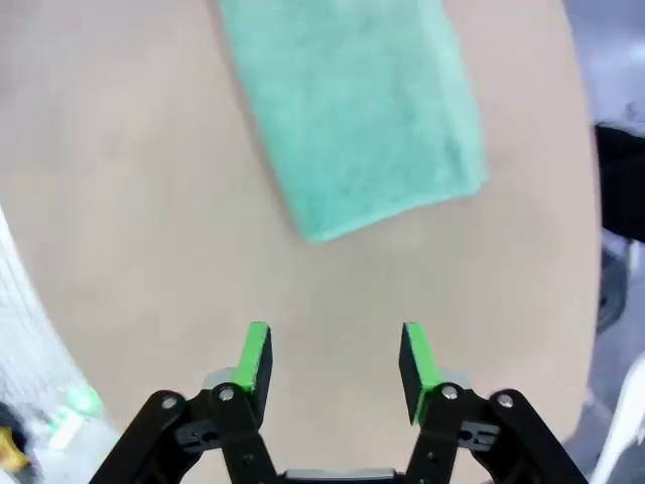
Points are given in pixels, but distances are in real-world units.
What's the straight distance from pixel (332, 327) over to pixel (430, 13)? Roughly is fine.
11 inches
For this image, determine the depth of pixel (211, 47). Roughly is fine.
10 inches
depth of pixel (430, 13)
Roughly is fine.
10 inches
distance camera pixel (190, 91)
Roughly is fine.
10 inches
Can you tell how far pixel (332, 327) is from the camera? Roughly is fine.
13 inches
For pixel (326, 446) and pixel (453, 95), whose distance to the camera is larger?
pixel (326, 446)
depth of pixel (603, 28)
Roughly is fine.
43 inches
